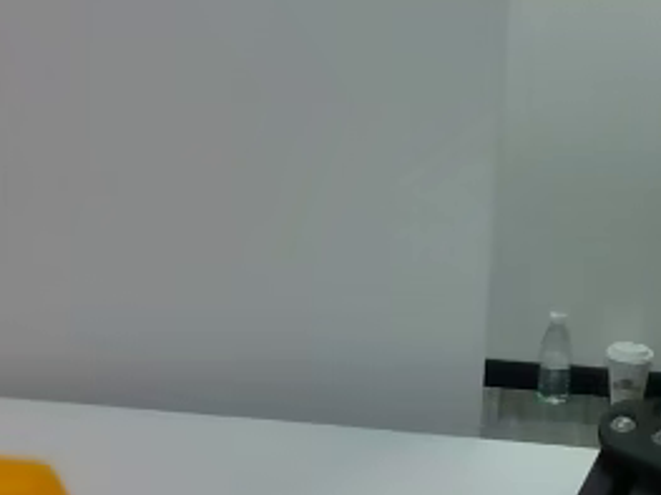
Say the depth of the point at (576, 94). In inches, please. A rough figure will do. 110
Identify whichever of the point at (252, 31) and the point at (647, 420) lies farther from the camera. point at (252, 31)
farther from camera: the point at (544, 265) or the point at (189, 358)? point at (544, 265)
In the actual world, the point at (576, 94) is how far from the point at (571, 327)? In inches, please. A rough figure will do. 18
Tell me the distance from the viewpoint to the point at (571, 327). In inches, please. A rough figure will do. 117
